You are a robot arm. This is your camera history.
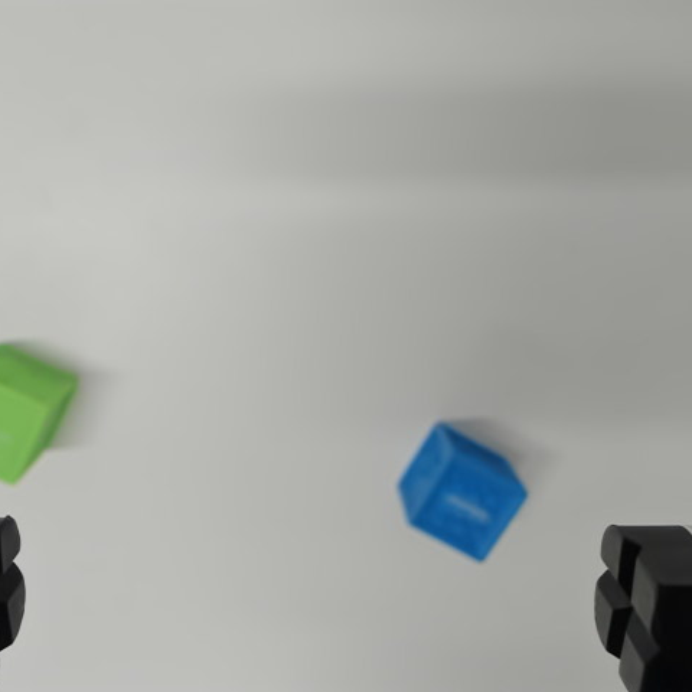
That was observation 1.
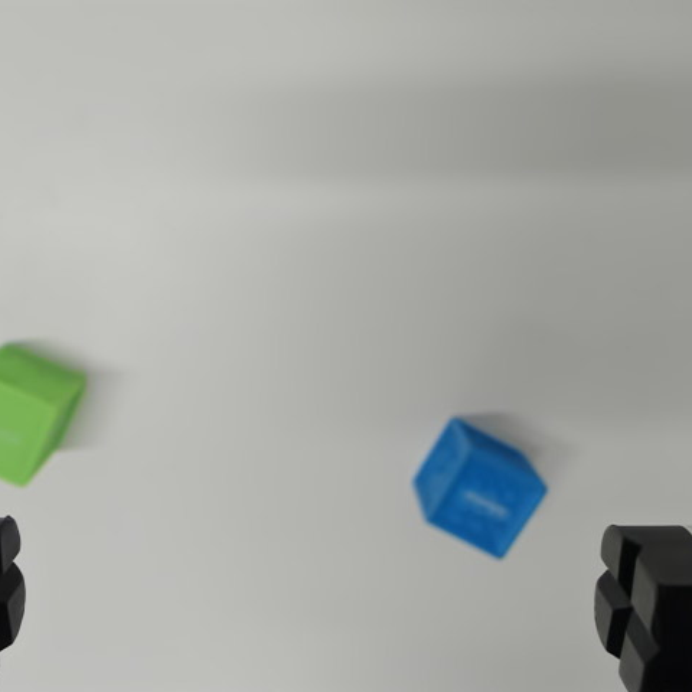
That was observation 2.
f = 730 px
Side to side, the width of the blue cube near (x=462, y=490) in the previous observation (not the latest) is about 72 millimeters.
